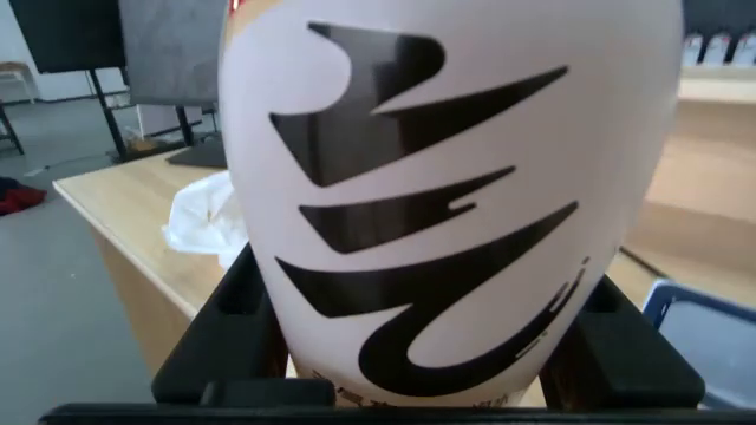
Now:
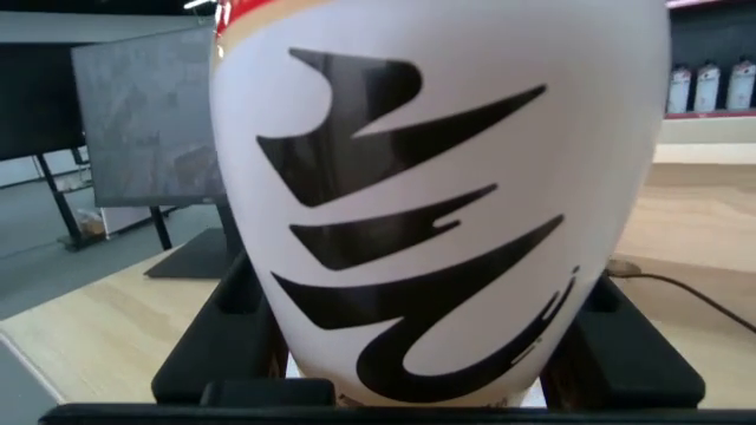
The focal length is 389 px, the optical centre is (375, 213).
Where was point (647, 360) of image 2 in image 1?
on the gripper
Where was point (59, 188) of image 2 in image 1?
[108, 104]
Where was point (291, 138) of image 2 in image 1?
moved
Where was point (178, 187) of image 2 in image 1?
[196, 91]
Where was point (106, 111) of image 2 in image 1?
[141, 21]
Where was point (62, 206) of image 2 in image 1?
[110, 120]
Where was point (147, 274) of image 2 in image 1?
[168, 160]
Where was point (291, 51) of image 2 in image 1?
moved
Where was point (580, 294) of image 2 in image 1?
on the gripper
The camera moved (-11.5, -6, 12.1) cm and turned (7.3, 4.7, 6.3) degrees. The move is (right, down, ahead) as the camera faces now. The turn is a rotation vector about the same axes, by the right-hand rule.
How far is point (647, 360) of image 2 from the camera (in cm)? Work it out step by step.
Match in image 1: it moves with the camera, so can't triangulate
Estimated depth ≈ 6.9 cm
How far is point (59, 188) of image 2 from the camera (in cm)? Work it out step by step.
Match in image 1: (108, 104)
Lens distortion: small
Without the rotation = (108, 104) rotated by (-7.3, -4.7, -6.3) degrees = (57, 183)
Shift in y = 183 − 188 = -5 px, too small to triangulate
Estimated depth ≈ 344.4 cm
